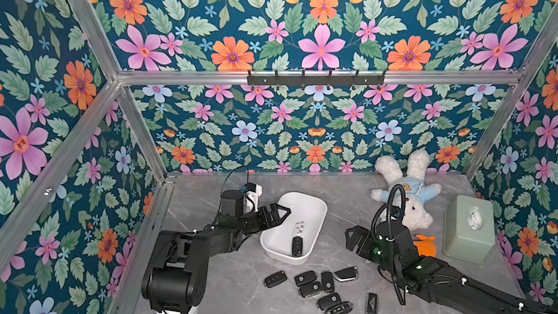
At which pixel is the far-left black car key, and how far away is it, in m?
(271, 280), 0.941 m
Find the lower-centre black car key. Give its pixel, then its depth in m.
(326, 301), 0.905 m
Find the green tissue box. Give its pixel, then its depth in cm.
(469, 229), 96.2 cm
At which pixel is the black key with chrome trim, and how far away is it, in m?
(337, 311), 0.875 m
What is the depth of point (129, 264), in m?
1.043
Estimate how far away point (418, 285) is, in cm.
61.9
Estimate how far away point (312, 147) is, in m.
1.170
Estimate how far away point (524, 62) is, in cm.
92.1
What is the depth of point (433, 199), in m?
1.042
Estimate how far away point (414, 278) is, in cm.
62.7
